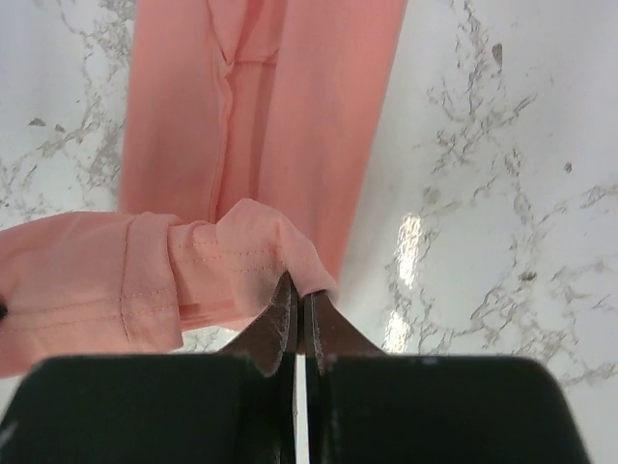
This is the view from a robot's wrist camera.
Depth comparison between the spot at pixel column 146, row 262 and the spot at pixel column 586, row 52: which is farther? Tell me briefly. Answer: The spot at pixel column 586, row 52.
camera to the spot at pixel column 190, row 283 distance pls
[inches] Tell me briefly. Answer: Roughly 5.8 inches.
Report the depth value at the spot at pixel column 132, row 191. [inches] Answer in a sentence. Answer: The spot at pixel column 132, row 191 sits about 11.7 inches away.
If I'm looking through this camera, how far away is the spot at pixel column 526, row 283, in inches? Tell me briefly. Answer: Close to 11.1 inches.
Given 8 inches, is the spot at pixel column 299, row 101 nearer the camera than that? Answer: nope
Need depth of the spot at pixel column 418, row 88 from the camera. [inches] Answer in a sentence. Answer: The depth is 10.6 inches.
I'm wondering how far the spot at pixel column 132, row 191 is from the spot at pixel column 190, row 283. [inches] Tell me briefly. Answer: About 7.2 inches apart.
